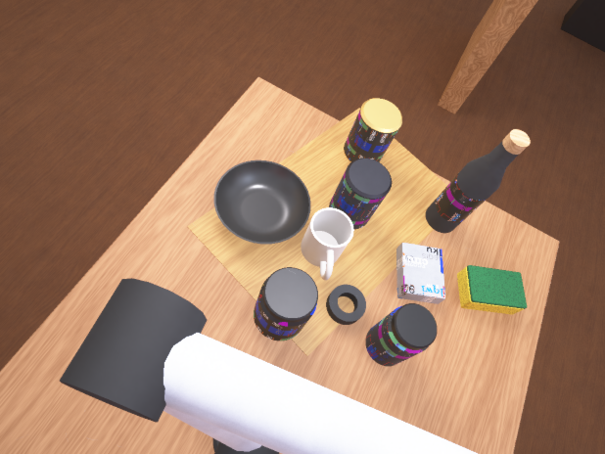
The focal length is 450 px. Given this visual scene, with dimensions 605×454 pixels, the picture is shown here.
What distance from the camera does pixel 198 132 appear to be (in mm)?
1578

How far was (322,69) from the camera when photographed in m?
1.849

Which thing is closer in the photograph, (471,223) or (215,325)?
(215,325)

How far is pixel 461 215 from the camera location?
735 millimetres

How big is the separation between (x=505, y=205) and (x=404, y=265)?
1178 millimetres

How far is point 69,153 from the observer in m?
1.440

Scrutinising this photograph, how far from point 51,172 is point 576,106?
86.93 inches

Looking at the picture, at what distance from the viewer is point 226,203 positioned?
0.717 metres

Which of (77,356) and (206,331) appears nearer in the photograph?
(77,356)

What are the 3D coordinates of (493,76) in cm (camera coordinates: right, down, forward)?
(88.5, -69.5, 205.4)

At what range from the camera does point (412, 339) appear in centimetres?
56.5

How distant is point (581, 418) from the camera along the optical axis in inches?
54.00

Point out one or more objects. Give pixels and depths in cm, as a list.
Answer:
- sponge (490, 290): 71.2 cm
- can (361, 190): 66.2 cm
- jar (285, 303): 56.3 cm

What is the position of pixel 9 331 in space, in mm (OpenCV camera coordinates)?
(-764, 272, 1168)

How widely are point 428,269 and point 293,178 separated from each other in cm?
26.6

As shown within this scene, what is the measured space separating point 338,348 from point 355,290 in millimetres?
92

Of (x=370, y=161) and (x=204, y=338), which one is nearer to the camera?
(x=204, y=338)

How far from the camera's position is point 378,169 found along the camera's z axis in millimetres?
686
